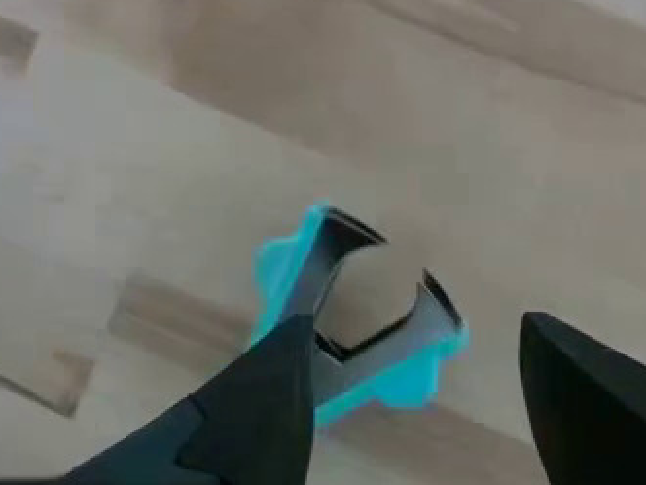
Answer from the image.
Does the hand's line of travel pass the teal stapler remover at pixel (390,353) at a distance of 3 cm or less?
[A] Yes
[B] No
A
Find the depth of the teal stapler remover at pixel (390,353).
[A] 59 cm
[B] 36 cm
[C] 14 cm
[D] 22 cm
C
